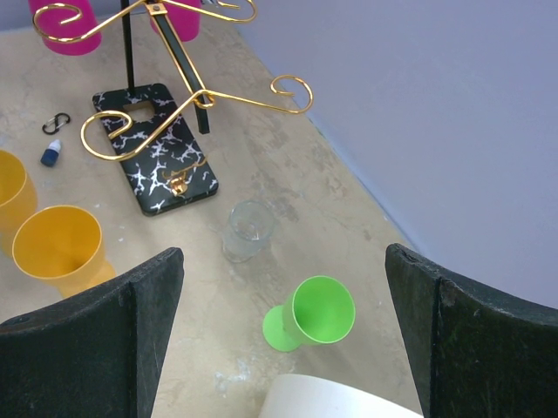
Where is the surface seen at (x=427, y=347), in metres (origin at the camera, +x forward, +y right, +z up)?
(0.107, 0.045, -0.043)

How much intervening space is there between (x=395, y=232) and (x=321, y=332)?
1.092ft

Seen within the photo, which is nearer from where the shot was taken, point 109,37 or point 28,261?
point 28,261

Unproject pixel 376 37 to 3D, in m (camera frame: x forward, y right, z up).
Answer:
(0.602, 0.162, 0.313)

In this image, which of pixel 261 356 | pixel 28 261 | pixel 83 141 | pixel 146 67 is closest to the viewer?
pixel 83 141

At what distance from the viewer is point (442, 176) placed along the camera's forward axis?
622 mm

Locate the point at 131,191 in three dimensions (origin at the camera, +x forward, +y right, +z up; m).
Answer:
(0.584, -0.264, 0.038)

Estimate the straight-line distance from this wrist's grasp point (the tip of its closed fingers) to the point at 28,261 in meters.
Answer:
0.356

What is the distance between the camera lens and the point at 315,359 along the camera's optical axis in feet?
1.826

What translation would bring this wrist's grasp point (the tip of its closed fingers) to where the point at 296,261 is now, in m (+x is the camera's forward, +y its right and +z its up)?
(0.473, 0.021, -0.072)

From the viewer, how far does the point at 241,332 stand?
540 millimetres

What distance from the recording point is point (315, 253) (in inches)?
25.27

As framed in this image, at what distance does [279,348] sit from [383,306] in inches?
8.58

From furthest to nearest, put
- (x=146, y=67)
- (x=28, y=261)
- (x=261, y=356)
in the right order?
(x=146, y=67)
(x=261, y=356)
(x=28, y=261)

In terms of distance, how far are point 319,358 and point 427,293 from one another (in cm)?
50.1

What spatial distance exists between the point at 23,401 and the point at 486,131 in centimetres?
61.6

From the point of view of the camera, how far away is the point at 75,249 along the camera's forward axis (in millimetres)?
439

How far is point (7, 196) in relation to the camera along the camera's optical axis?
1.441ft

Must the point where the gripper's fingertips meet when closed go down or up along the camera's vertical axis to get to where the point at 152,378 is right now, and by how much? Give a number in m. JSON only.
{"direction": "down", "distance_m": 0.040}

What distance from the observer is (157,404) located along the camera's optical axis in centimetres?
46.4

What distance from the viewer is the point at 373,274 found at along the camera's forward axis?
66.2 centimetres

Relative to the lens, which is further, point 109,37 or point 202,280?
point 109,37

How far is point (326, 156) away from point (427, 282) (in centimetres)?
67.1

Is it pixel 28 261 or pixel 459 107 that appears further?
pixel 459 107

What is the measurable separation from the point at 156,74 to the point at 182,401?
0.617 m

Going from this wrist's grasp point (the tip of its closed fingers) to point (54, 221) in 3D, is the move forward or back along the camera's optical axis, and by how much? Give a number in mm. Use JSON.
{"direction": "forward", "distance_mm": 240}

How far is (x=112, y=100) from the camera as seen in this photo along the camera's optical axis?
0.629 m
